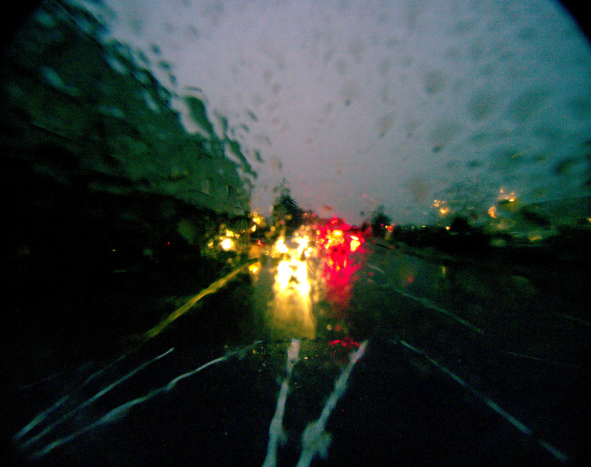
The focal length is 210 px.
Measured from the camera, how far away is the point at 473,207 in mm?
23057

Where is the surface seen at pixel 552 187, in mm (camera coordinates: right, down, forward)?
(8179, -1546, 6633)

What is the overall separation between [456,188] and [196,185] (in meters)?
27.6

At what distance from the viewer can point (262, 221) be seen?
7245 centimetres

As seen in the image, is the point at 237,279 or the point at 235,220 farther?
the point at 235,220

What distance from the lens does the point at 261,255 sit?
15.8 metres

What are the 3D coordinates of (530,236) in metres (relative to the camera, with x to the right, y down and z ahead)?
(19.46, 0.07, 17.27)

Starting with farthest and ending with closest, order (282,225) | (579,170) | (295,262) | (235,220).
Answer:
(282,225)
(235,220)
(295,262)
(579,170)

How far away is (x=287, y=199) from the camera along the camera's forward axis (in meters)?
50.2

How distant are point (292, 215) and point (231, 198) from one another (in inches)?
1168

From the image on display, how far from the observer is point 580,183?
613cm

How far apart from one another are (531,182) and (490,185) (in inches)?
785

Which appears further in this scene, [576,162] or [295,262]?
[295,262]

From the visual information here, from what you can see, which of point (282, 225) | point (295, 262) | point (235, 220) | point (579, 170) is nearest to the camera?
point (579, 170)

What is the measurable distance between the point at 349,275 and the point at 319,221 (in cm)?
6776

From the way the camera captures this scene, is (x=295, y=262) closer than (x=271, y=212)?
Yes

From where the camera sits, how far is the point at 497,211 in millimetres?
21900

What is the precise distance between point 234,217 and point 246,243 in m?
4.98

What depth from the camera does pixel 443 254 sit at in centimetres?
1411

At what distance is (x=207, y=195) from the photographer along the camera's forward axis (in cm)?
1499

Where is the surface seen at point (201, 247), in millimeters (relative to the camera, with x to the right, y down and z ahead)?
(-7052, 879, 15423)

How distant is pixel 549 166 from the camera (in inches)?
260

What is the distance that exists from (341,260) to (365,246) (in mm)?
8665
